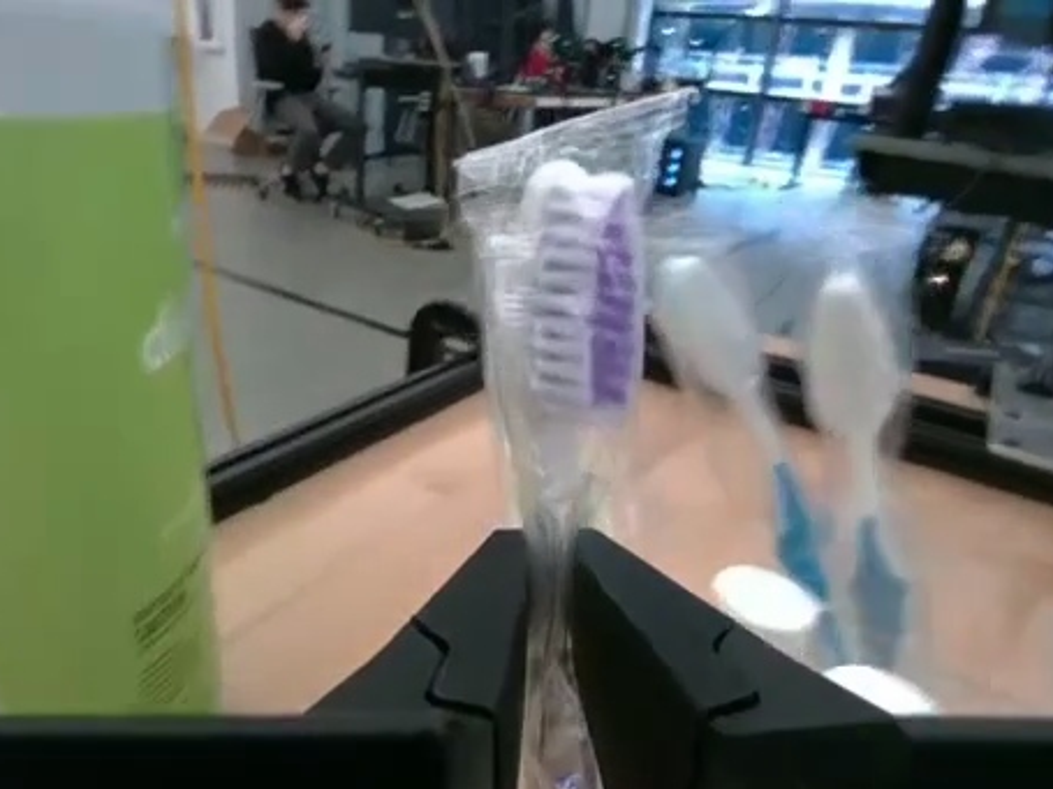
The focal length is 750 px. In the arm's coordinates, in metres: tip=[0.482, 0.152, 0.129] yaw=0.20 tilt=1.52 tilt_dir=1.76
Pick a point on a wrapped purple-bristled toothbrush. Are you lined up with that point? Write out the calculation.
Wrapped purple-bristled toothbrush: pixel (577, 257)
Spot straight below the gripper: (542, 554)
Offset right in the image ~ 0.001 m
Offset up in the image ~ 0.009 m
Image right, in the arm's axes = (cos(yaw), sin(yaw)) = (cos(0.20), sin(0.20)) = (0.980, 0.199)
Image up, in the arm's axes = (-sin(yaw), cos(yaw)) = (-0.199, 0.980)
Move = offset right * image right + offset up * image up = 0.001 * (0.980, 0.199) + 0.009 * (-0.199, 0.980) = (-0.001, 0.009) m
Target = tip + move = (0.482, 0.152) + (-0.001, 0.009) = (0.481, 0.161) m
Length of the move = sqrt((-0.001)**2 + 0.009**2) = 0.009 m
Lined up (within 0.02 m)? 0.009 < 0.02, so yes
